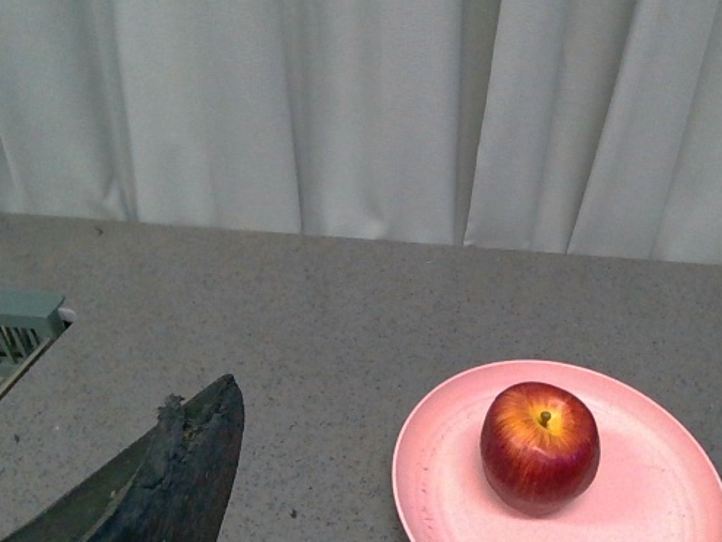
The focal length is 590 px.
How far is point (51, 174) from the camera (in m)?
0.708
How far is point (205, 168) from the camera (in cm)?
68.8
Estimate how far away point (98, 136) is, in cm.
69.3
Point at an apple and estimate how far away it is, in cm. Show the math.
Pixel: (538, 443)
Opposite edges: (540, 383), (540, 514)
Size in the image = 514 − 383 = 131 px
True size ≈ 8.4 cm
Depth = focal length × true size ÷ size in the image = 590 × 8.4 ÷ 131 = 37.8 cm
